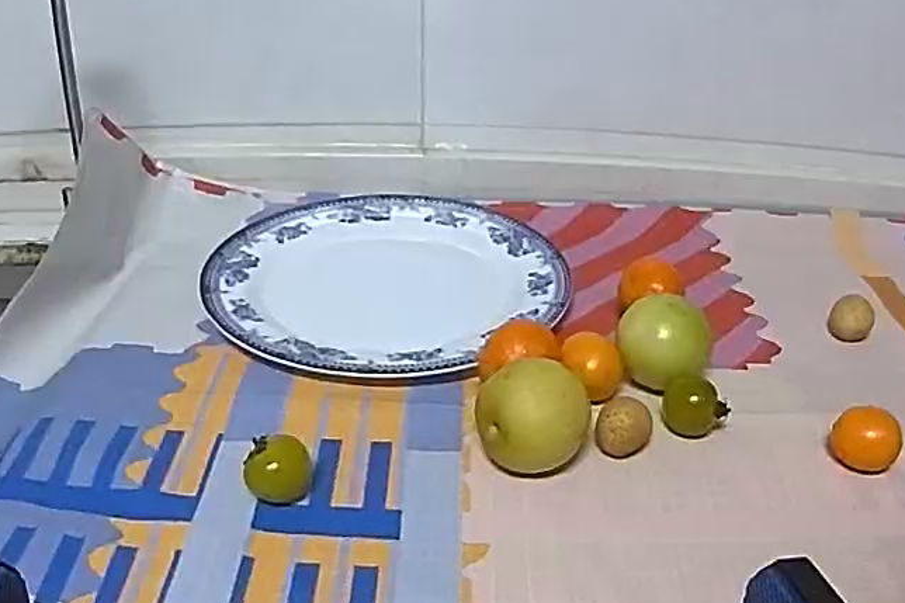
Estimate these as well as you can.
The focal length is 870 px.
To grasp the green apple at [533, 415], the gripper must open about 49 millimeters.
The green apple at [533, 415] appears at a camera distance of 357 millimeters.
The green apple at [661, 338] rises 46 millimeters from the counter.
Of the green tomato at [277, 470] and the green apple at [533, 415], the green apple is taller.
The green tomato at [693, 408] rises 23 millimeters from the counter.
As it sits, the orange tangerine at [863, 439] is 24 millimeters tall.
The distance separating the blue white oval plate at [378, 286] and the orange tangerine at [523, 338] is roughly 141 millimeters.
